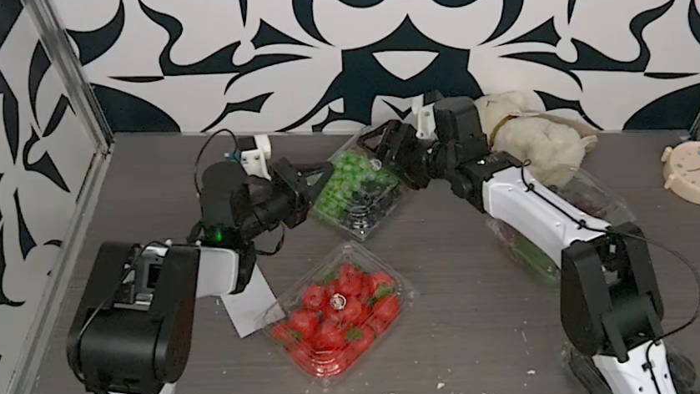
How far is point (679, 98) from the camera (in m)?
1.212
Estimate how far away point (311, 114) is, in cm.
124.1
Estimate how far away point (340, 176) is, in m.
1.063
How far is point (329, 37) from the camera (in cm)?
111.3
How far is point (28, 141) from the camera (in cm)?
103.1
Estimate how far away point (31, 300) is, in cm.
102.4
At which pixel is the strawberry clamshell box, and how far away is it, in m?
(354, 304), 0.914 m
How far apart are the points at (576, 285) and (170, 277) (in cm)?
40.2
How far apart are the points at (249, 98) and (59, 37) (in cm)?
33.4
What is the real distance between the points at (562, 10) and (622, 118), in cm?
29.2
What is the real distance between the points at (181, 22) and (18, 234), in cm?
43.4
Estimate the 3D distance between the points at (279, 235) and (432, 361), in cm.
29.5
